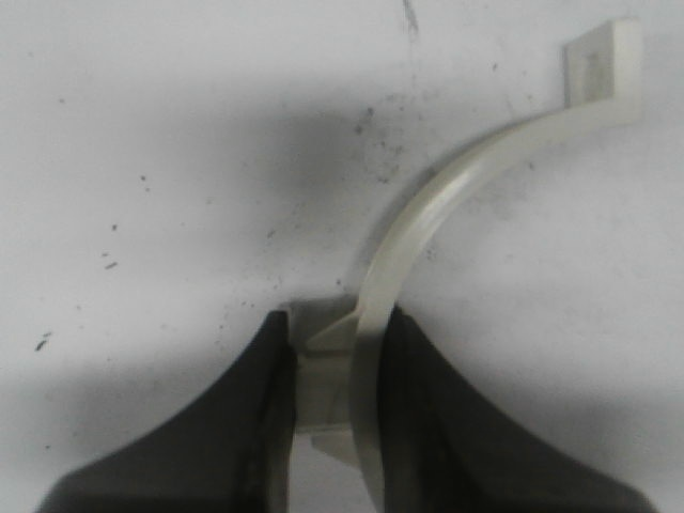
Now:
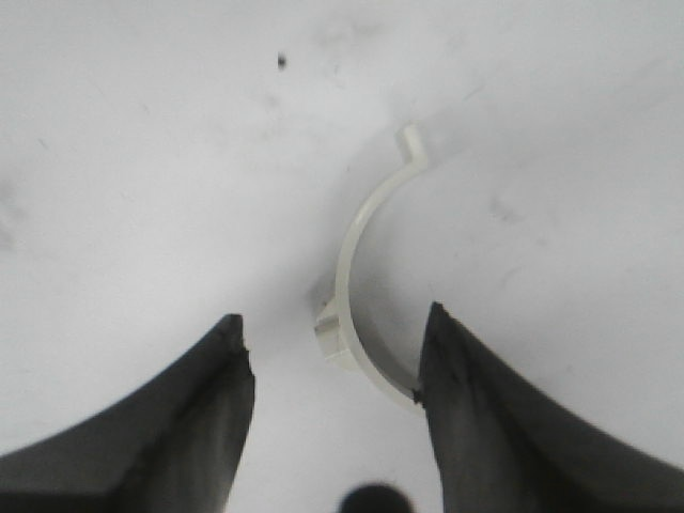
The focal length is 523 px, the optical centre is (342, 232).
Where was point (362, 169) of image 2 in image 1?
out of view
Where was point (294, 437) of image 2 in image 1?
out of view
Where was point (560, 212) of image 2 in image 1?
out of view
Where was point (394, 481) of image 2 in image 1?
out of view
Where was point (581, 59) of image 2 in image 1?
out of view
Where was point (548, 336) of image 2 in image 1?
out of view
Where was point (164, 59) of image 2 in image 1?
out of view
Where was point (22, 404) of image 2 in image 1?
out of view
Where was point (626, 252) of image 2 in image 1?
out of view
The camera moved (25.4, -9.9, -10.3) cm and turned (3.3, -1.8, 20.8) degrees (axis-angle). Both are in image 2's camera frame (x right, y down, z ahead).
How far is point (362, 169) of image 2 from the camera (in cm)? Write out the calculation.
Match in image 1: out of view, so can't triangulate
Estimated depth ~ 23.3 cm
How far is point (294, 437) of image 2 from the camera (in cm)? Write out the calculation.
Match in image 1: out of view, so can't triangulate
Estimated depth ~ 23.6 cm
